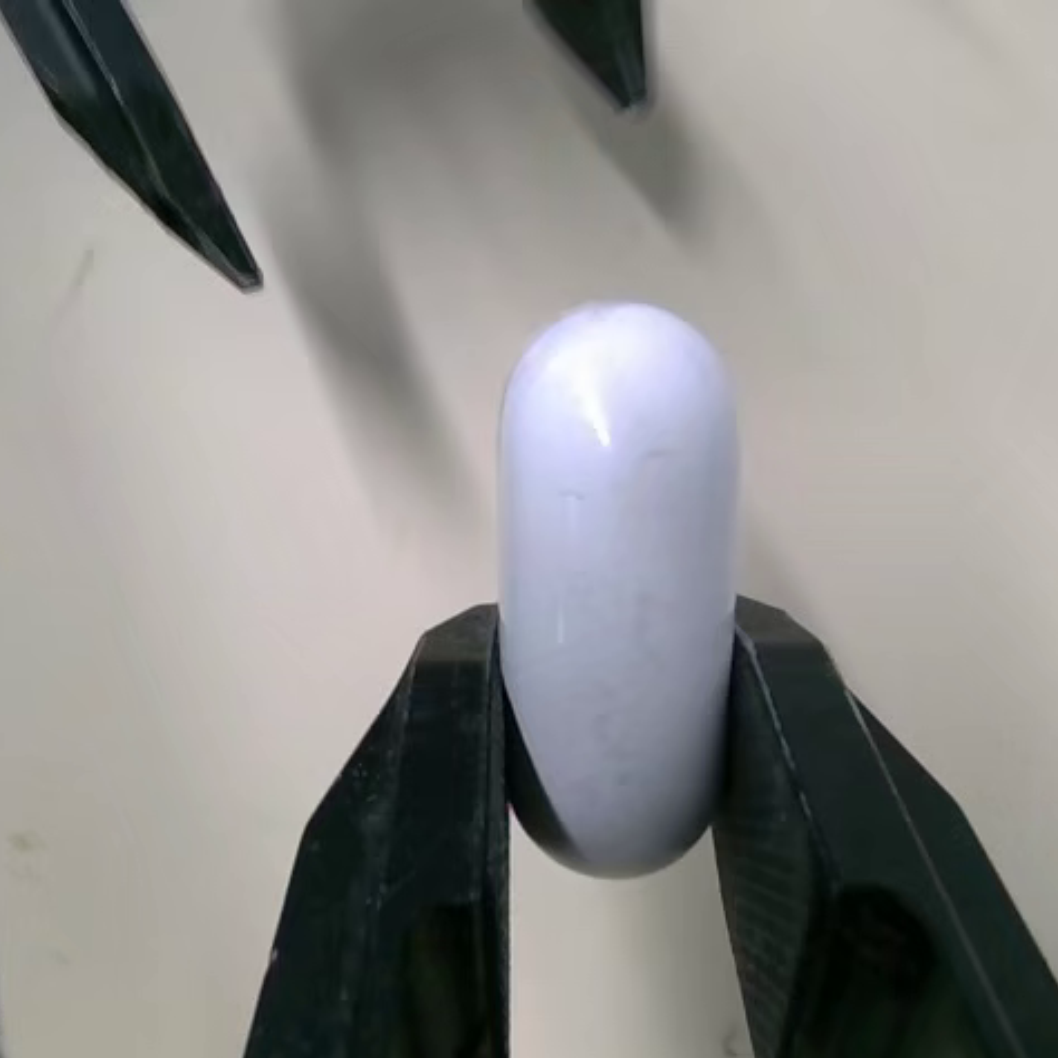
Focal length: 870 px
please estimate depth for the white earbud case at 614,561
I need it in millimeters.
Looks like 68 millimeters.
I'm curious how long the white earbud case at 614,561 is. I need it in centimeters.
Best guess, 4.9 centimeters.
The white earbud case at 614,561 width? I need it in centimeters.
About 2.0 centimeters across.
